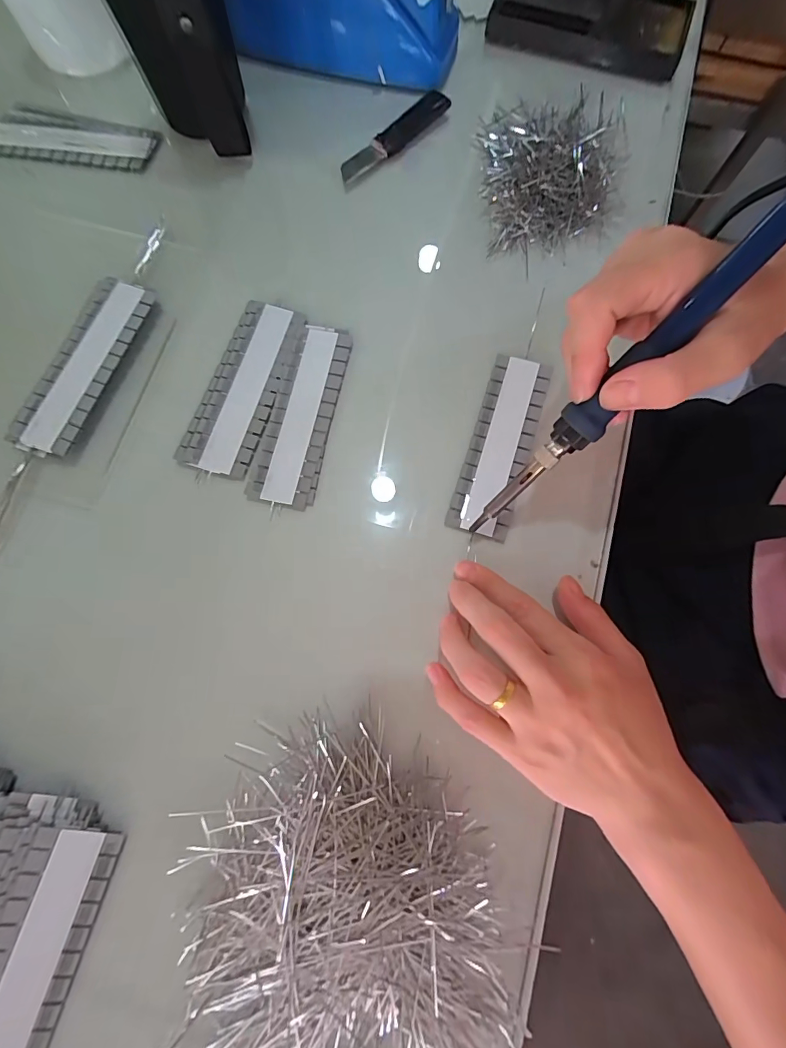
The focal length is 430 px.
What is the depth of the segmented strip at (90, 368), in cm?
28.7
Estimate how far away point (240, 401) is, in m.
0.287
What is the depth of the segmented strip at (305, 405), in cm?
28.5
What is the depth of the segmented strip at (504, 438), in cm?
28.1
